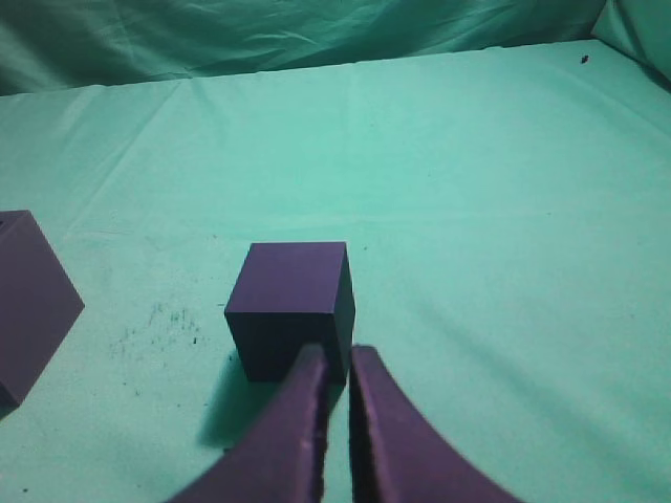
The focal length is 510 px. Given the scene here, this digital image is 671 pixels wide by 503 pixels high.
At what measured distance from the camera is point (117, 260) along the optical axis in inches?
14.80

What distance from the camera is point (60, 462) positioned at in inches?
9.77

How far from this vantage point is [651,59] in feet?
1.615

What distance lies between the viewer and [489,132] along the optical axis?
1.502ft

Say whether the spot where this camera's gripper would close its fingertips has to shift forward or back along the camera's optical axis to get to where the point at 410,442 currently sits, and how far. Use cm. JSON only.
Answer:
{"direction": "back", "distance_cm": 4.4}

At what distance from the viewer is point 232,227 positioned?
0.390 meters

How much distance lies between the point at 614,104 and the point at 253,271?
380 millimetres

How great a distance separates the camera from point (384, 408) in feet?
0.285

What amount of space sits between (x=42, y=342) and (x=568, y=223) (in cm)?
33.3

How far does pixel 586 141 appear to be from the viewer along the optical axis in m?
0.423

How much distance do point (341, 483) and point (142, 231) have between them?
0.261m

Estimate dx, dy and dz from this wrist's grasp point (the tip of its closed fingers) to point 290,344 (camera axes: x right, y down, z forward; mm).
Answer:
(-22, 29, 128)

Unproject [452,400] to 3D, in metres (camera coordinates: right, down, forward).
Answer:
(0.055, 0.082, 0.251)

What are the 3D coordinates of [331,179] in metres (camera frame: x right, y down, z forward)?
(-0.005, -0.044, 0.429)

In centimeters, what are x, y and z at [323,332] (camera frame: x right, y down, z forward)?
(-0.7, 4.7, 24.0)

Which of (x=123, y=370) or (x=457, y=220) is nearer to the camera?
(x=123, y=370)

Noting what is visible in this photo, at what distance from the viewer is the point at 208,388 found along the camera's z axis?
0.273m

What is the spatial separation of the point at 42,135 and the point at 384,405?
2.048 ft

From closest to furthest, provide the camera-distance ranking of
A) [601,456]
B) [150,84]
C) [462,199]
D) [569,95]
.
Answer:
[601,456]
[462,199]
[569,95]
[150,84]

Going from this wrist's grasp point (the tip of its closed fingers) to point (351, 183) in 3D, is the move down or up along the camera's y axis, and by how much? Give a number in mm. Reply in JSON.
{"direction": "up", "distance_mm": 65}

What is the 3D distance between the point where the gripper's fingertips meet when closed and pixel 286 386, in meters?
0.028

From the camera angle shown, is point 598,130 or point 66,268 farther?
point 598,130

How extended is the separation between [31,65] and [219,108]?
344 mm

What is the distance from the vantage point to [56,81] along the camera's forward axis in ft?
2.426

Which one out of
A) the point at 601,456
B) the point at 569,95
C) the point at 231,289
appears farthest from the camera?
the point at 569,95

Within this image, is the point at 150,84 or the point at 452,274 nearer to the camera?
the point at 452,274

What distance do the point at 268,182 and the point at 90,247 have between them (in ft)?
0.481
